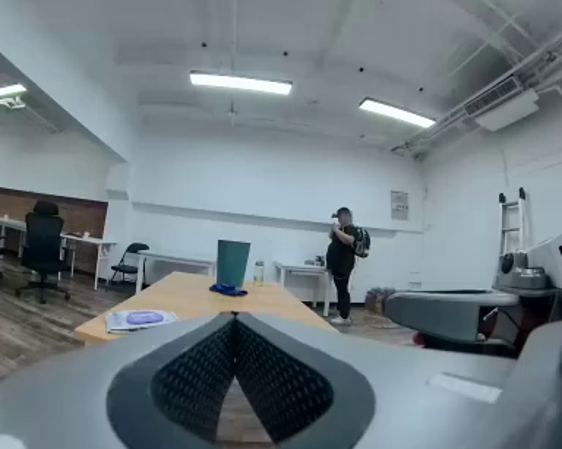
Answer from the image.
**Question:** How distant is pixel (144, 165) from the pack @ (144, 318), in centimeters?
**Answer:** Roughly 359.1 centimeters.

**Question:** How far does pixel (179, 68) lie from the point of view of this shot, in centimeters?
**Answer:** The depth is 244.9 centimeters.

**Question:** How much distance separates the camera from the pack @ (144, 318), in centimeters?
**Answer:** Close to 53.6 centimeters.

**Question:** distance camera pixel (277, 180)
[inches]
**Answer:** 149.2 inches, roughly.

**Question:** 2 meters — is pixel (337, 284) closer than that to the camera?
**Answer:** No.

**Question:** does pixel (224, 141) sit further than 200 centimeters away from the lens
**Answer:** Yes.

